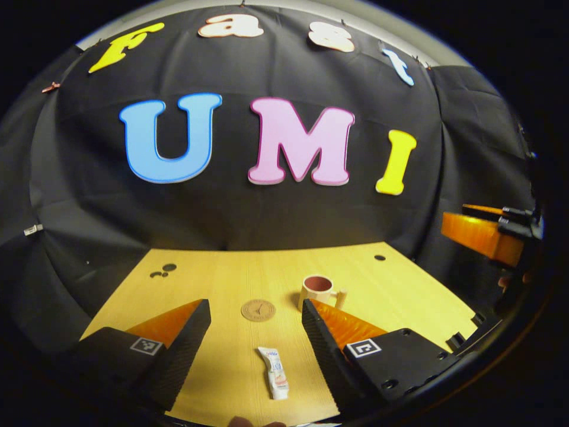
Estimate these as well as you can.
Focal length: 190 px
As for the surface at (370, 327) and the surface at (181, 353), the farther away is the surface at (370, 327).
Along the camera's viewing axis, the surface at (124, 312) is 31.0 cm out.
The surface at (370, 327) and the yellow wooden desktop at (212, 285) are 56.7 cm apart.
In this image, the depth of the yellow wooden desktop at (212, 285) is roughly 54.4 cm.
